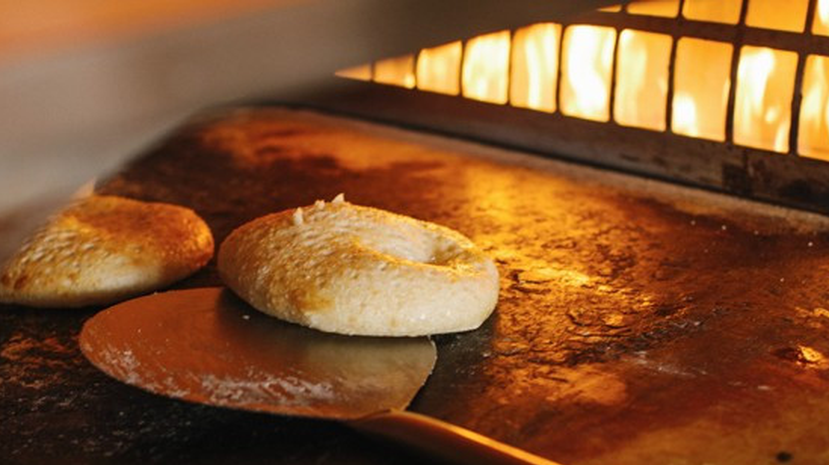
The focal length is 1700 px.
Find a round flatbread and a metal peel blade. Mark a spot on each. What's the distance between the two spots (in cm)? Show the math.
Round flatbread: pixel (104, 252), depth ≈ 110.8 cm
Metal peel blade: pixel (252, 358), depth ≈ 97.3 cm
Offset across the image ≈ 12.4 cm
Depth offset = 110.8 - 97.3 = 13.5 cm
Distance = sqrt(offset across the image^2 + depth offset^2) = sqrt(12.4^2 + 13.5^2) = 18.3 cm
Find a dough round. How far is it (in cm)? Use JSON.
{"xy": [360, 270], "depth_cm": 101.3}
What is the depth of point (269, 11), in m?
0.530
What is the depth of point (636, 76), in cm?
129.7
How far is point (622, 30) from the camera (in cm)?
127.6
